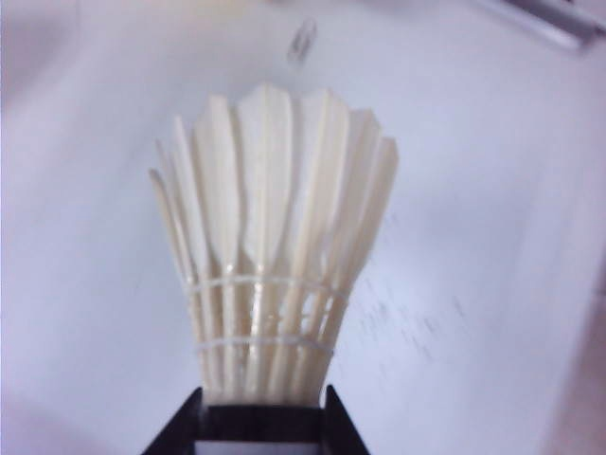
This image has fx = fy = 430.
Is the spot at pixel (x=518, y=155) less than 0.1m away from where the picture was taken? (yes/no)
no
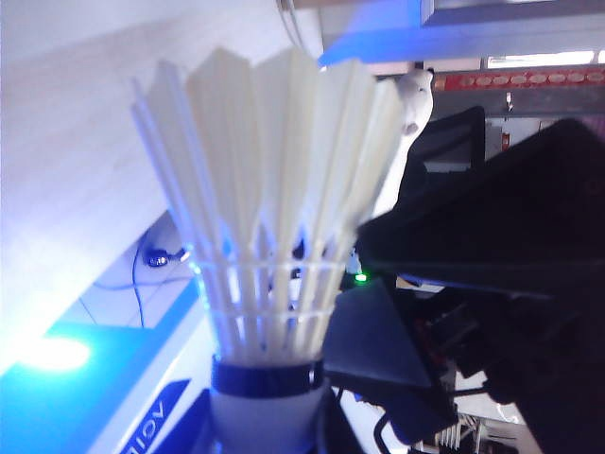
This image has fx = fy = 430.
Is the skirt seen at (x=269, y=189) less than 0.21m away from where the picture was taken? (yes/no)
yes
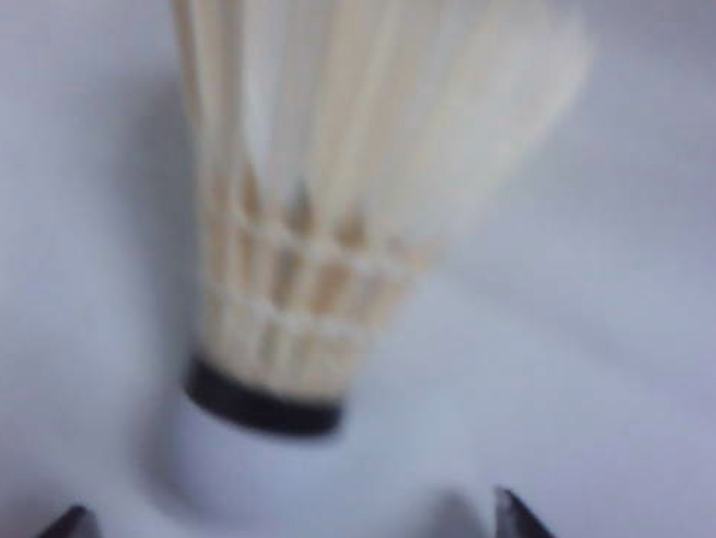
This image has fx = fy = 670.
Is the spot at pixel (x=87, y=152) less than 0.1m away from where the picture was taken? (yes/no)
no
